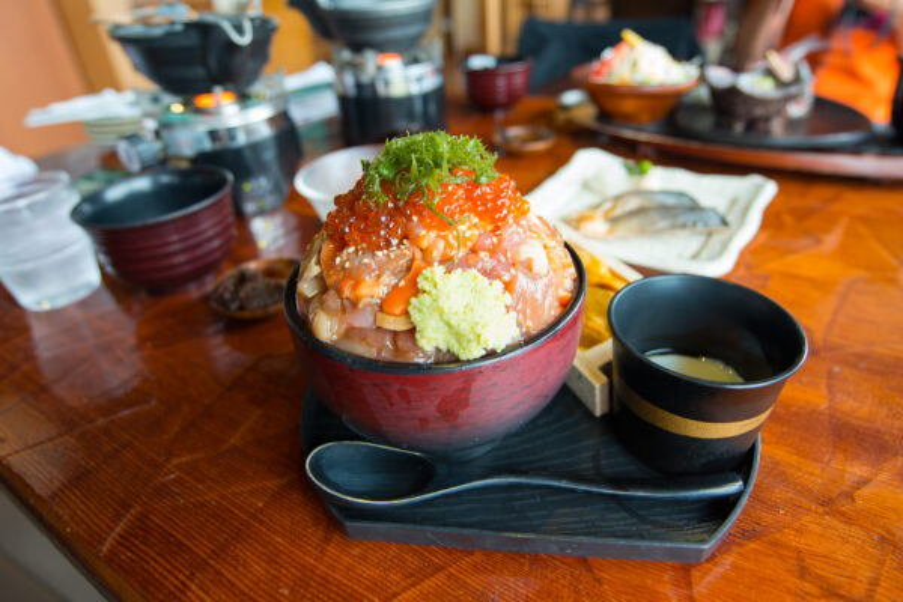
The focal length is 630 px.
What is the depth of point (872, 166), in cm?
54.9
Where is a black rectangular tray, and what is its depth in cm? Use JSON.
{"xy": [545, 504], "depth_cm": 27.3}
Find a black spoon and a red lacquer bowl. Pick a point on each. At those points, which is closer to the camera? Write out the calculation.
Black spoon: at (441, 477), depth ≈ 28.2 cm
Red lacquer bowl: at (441, 387), depth ≈ 24.8 cm
Depths: 24.8 < 28.2
Answer: red lacquer bowl
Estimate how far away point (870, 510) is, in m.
0.275
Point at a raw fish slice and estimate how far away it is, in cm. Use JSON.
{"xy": [653, 221], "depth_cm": 48.8}
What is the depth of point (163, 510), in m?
0.296
